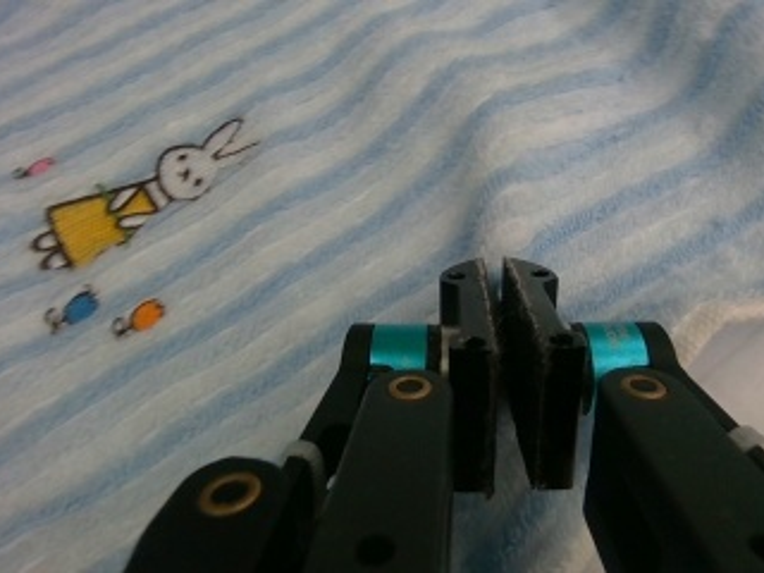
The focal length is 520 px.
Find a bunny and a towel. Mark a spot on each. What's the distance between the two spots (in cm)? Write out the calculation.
Bunny: at (96, 220), depth ≈ 13.3 cm
Towel: at (225, 168), depth ≈ 13.9 cm
Difference across the image ≈ 3.4 cm
Depth difference = 13.9 - 13.3 = 0.6 cm
Straight-line distance = √(difference across the image² + depth difference²) = √(3.4² + 0.6²) = 3.5 cm
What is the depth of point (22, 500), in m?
0.10
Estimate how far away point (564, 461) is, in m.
0.08
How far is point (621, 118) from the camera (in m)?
0.14
